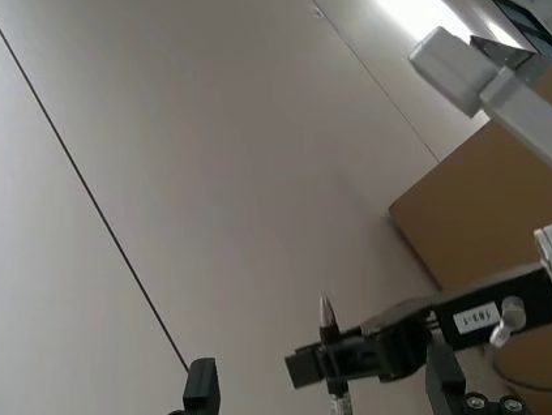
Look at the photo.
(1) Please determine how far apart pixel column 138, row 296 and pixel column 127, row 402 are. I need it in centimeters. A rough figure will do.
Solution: 13
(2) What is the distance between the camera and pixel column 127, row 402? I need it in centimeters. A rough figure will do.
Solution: 55
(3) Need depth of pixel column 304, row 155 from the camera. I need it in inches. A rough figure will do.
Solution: 39
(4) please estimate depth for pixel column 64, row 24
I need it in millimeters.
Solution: 814
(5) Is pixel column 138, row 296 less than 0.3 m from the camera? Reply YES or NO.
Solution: NO.
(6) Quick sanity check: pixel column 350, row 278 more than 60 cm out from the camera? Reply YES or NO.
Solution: YES.
